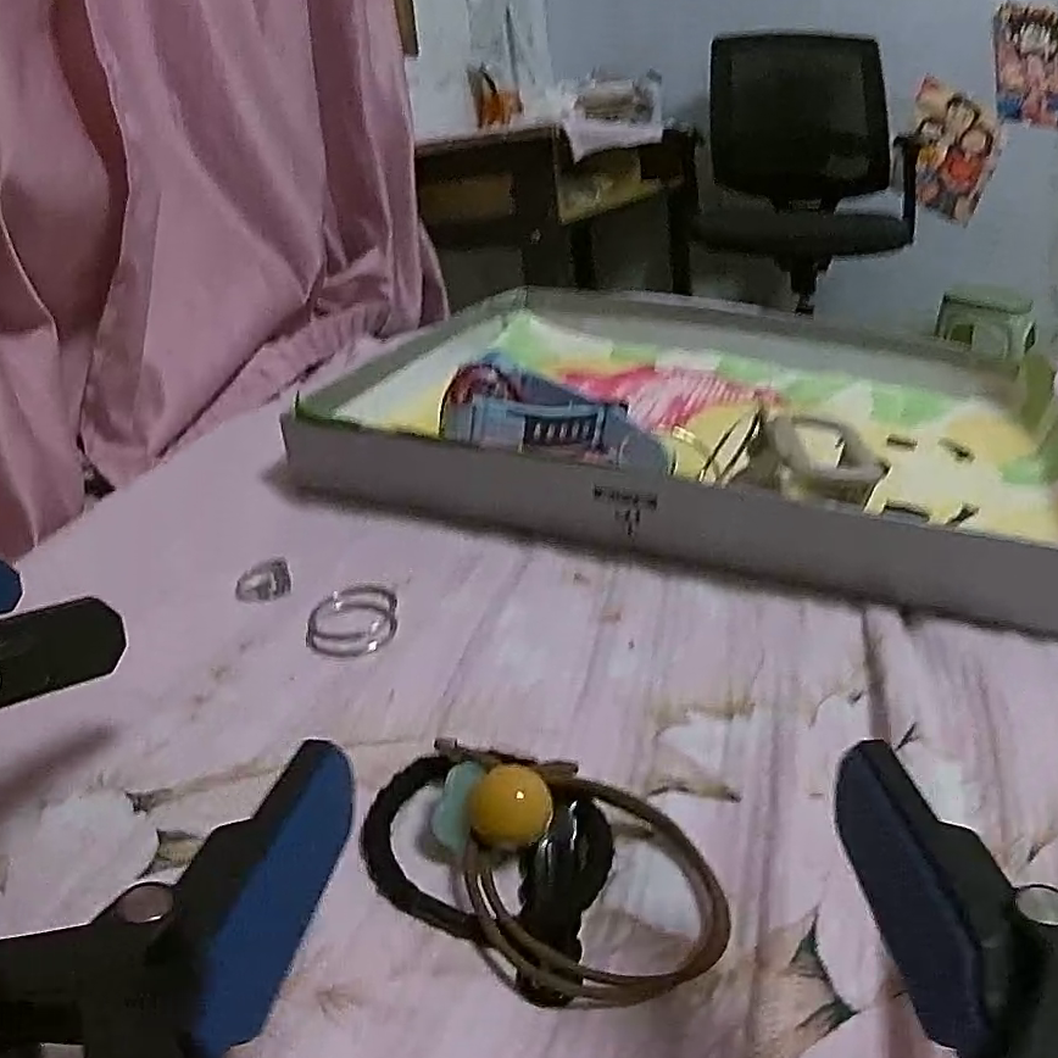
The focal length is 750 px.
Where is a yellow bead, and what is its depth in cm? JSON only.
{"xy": [510, 806], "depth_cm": 14.8}
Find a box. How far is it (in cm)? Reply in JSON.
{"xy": [909, 563], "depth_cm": 22.5}
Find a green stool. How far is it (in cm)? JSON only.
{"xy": [991, 322], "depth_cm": 159.7}
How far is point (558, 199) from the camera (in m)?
0.998
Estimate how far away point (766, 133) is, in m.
1.595
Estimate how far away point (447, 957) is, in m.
0.132
